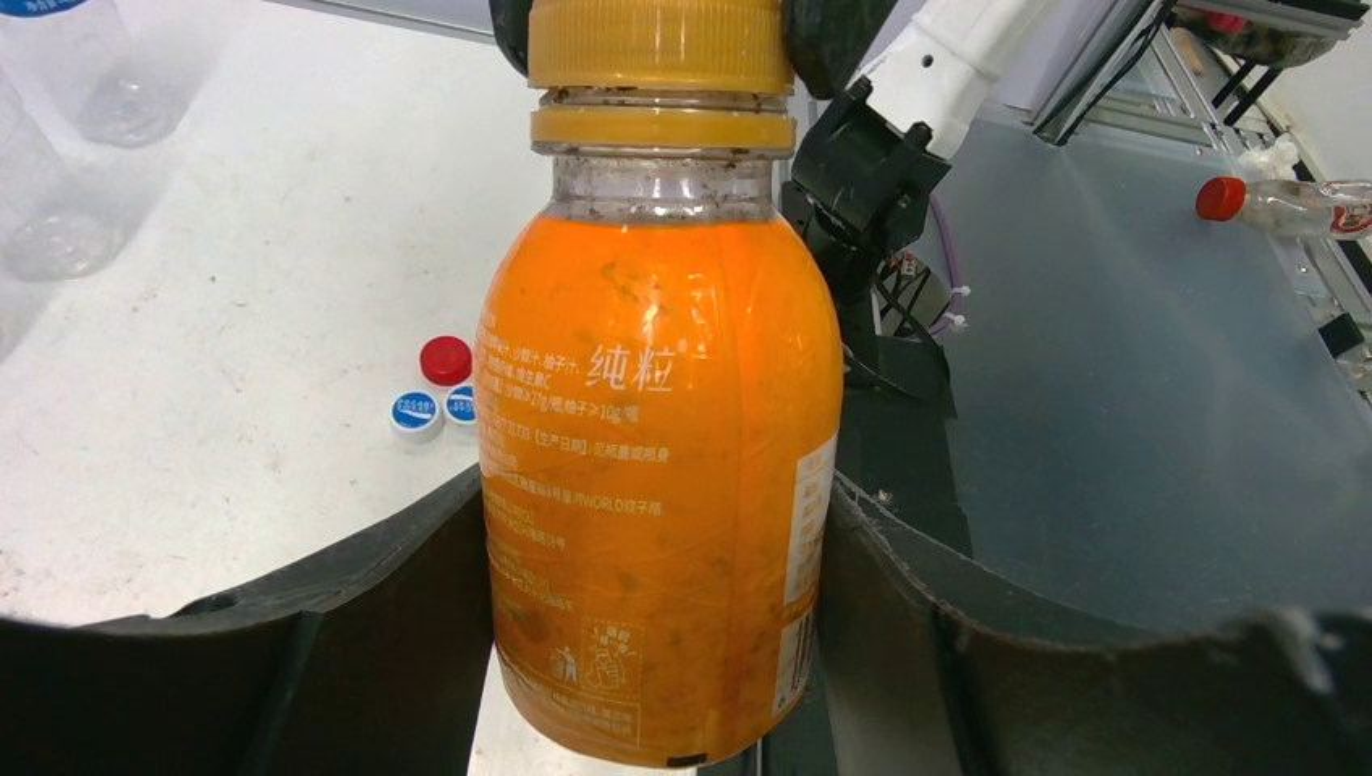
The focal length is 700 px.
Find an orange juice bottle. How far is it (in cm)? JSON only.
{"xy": [659, 354], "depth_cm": 9.1}
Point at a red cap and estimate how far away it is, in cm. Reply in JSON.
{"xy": [1222, 194], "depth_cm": 65.7}
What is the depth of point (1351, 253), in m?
0.684
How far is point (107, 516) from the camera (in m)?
0.364
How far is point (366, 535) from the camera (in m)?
0.099
